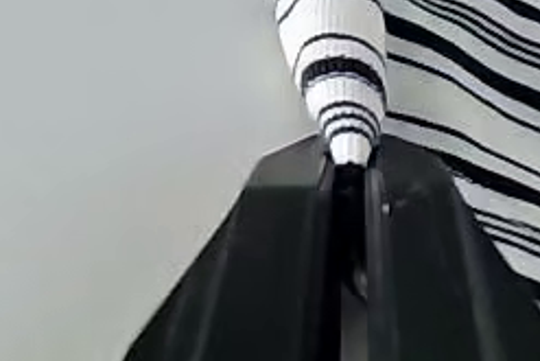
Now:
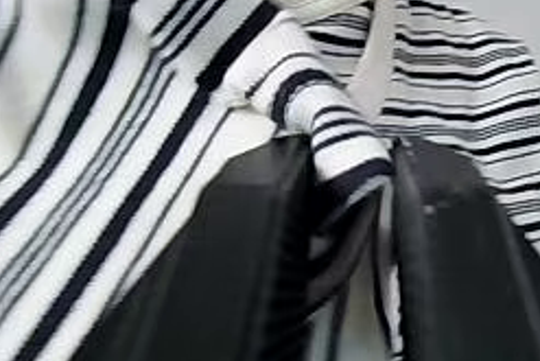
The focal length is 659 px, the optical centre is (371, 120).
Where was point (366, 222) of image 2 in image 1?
on the gripper
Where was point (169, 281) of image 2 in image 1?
on the gripper
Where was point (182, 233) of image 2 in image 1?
on the gripper
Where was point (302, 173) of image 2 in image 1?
on the gripper
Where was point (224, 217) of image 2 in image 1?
on the gripper
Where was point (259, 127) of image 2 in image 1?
moved
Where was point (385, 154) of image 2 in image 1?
on the gripper
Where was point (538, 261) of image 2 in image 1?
on the gripper
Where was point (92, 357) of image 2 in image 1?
on the gripper
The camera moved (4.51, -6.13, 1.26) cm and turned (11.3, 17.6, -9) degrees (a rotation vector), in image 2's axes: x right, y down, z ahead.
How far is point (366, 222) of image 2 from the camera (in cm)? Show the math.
In image 1: it moves with the camera, so can't triangulate
Depth by eye ≈ 8.8 cm
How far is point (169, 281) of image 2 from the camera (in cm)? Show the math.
In image 1: it moves with the camera, so can't triangulate
Depth by eye ≈ 6.4 cm
